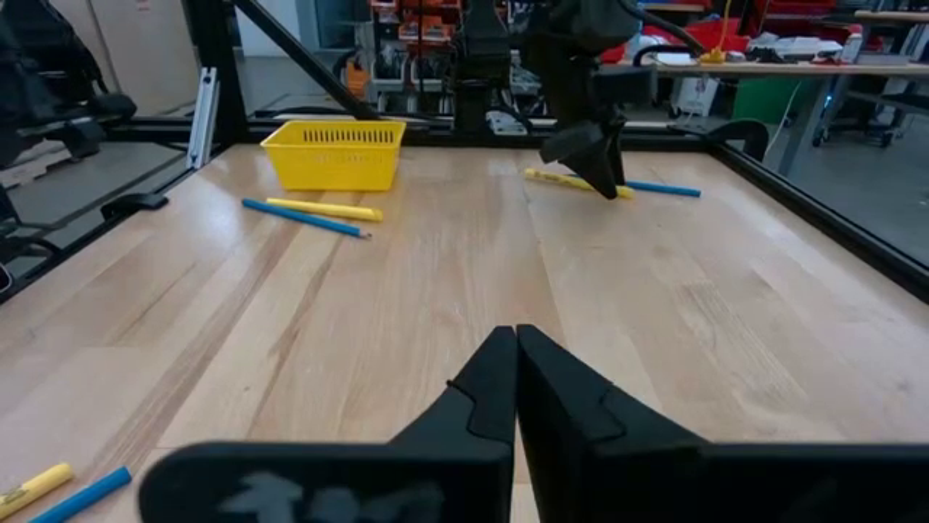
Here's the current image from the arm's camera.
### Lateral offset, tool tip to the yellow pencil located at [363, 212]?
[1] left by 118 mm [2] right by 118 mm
[1]

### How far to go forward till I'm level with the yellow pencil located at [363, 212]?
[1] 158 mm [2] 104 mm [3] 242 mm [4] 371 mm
[4]

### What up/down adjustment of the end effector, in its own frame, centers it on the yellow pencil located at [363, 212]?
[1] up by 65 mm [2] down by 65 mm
[2]

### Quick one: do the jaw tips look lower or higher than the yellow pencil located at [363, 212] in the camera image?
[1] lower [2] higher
[1]

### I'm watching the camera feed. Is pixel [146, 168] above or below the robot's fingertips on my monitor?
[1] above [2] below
[1]

